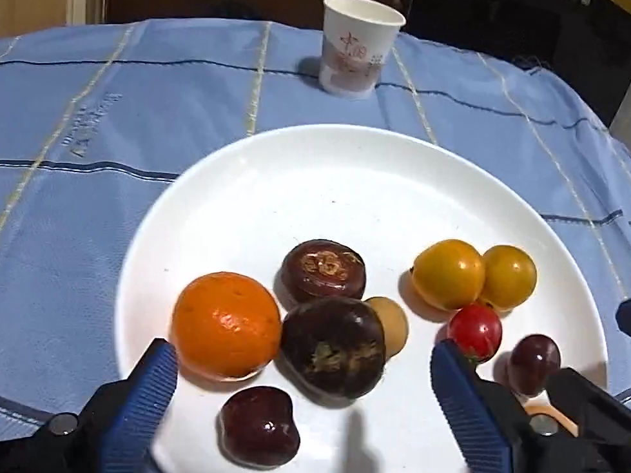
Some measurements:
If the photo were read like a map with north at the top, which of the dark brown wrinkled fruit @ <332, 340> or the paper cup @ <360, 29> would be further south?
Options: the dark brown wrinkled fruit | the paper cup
the dark brown wrinkled fruit
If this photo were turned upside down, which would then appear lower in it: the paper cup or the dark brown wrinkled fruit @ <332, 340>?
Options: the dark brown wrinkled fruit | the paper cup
the paper cup
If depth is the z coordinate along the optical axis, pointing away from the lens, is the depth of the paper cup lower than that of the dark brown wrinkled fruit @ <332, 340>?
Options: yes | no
no
